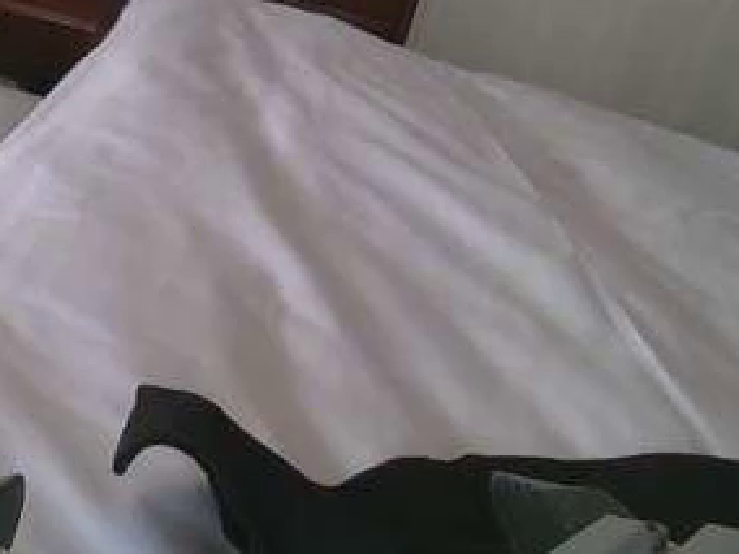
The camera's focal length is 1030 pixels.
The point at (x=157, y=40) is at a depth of 1047 mm.
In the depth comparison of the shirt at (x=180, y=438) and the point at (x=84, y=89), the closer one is the shirt at (x=180, y=438).
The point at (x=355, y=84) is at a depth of 1048 mm.
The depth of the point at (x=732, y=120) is 3636 mm.
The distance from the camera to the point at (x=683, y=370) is 598 mm.
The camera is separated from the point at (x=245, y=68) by 1029 mm.
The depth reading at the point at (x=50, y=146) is 702 mm.
